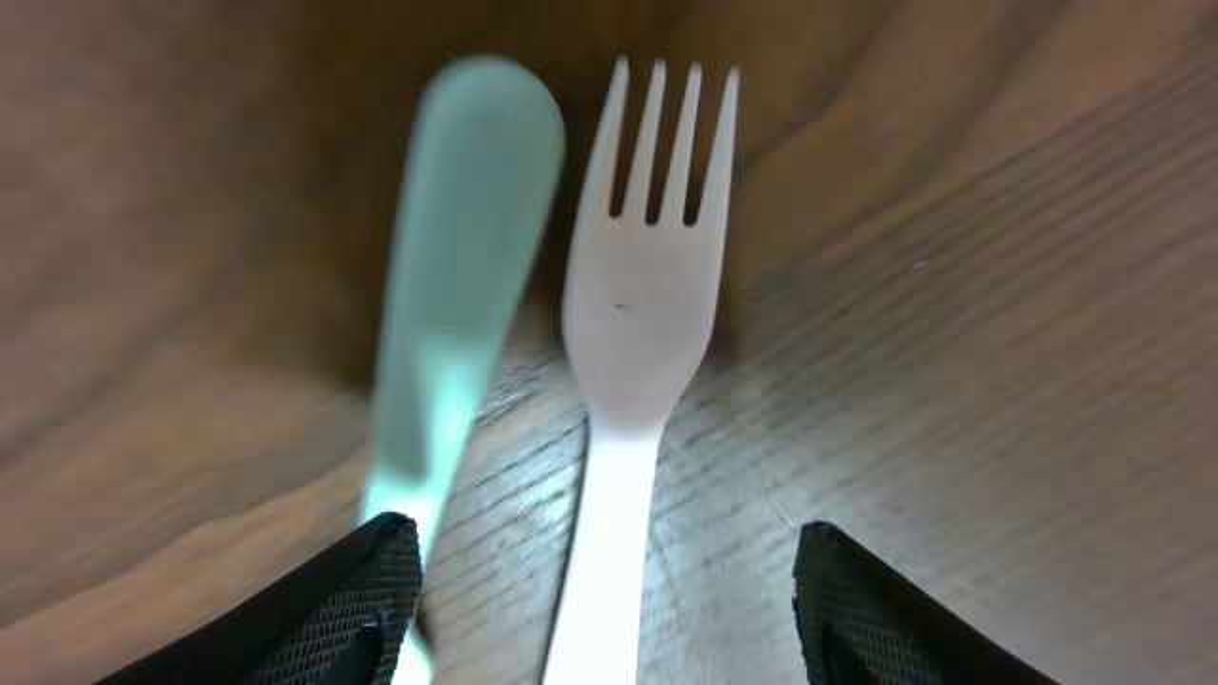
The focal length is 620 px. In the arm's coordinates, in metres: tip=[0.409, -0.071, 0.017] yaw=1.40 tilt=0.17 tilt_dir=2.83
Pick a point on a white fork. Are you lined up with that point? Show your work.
White fork: pixel (638, 381)
Where the gripper would land: (600, 485)
Error right in the image ~ 0.006 m
Error up in the image ~ 0.021 m
Image right, in the arm's axes = (cos(yaw), sin(yaw)) = (cos(1.40), sin(1.40)) = (0.170, 0.985)
Image up, in the arm's axes = (-sin(yaw), cos(yaw)) = (-0.985, 0.170)
Move = error right * image right + error up * image up = 0.006 * (0.170, 0.985) + 0.021 * (-0.985, 0.170) = (-0.020, 0.009) m
New position = tip + move = (0.409, -0.071) + (-0.020, 0.009) = (0.389, -0.062) m
Distance to move = sqrt((-0.020)**2 + 0.009**2) = 0.022 m
Lined up (within 0.02 m)? 0.022 >= 0.02, so no
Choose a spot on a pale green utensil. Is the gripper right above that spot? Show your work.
Pale green utensil: pixel (448, 286)
Where the gripper would land: (600, 485)
Error right in the image ~ -0.027 m
Error up in the image ~ 0.039 m
Image right, in the arm's axes = (cos(yaw), sin(yaw)) = (cos(1.40), sin(1.40)) = (0.170, 0.985)
Image up, in the arm's axes = (-sin(yaw), cos(yaw)) = (-0.985, 0.170)
Move = error right * image right + error up * image up = -0.027 * (0.170, 0.985) + 0.039 * (-0.985, 0.170) = (-0.043, -0.020) m
New position = tip + move = (0.409, -0.071) + (-0.043, -0.020) = (0.366, -0.091) m
Distance to move = sqrt((-0.043)**2 + (-0.020)**2) = 0.047 m
Lined up (within 0.02 m)? 0.047 >= 0.02, so no
